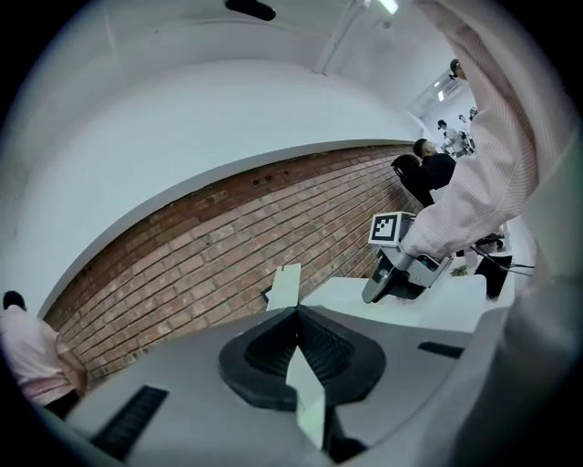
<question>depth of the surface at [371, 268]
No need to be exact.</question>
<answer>0.78 meters</answer>
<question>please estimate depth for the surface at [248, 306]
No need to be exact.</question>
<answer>0.53 meters</answer>
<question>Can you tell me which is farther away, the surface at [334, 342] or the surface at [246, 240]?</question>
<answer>the surface at [246, 240]</answer>
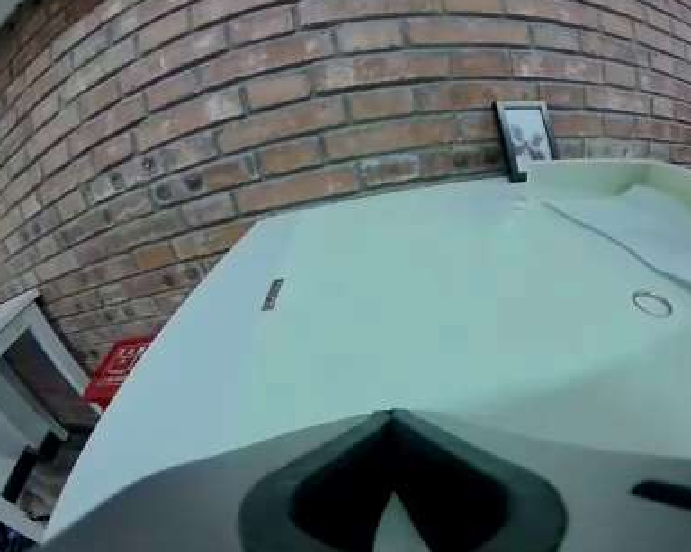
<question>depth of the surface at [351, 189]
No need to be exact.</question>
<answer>0.48 meters</answer>
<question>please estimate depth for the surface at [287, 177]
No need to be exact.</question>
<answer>0.48 meters</answer>
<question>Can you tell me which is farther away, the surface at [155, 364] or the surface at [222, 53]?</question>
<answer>the surface at [222, 53]</answer>
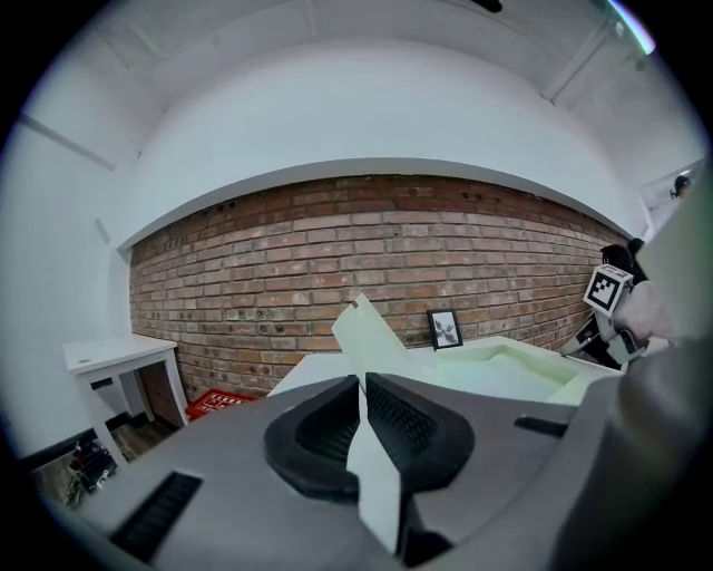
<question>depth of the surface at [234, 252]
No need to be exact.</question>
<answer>0.64 meters</answer>
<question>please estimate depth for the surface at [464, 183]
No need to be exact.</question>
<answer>0.63 meters</answer>
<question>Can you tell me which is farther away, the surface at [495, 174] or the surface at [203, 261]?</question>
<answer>the surface at [203, 261]</answer>
